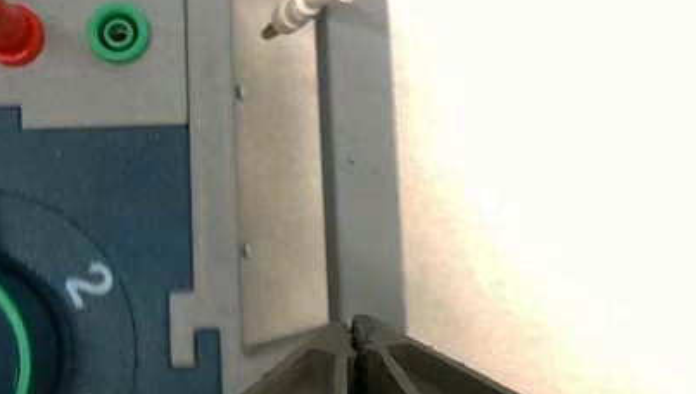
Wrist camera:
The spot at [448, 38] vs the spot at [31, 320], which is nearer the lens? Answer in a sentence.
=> Of the spot at [448, 38] and the spot at [31, 320], the lower depth value goes to the spot at [31, 320].
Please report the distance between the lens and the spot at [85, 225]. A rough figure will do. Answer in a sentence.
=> By my estimate, the spot at [85, 225] is 6 in from the camera.
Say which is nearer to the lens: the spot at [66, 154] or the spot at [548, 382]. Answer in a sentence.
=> Out of the spot at [66, 154] and the spot at [548, 382], closest to the camera is the spot at [66, 154].
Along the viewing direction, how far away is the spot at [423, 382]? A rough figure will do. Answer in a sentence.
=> The estimated depth of the spot at [423, 382] from the camera is 4 in.
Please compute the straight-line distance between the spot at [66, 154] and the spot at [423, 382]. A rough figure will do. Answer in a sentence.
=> From the spot at [66, 154] to the spot at [423, 382] it is 4 in.
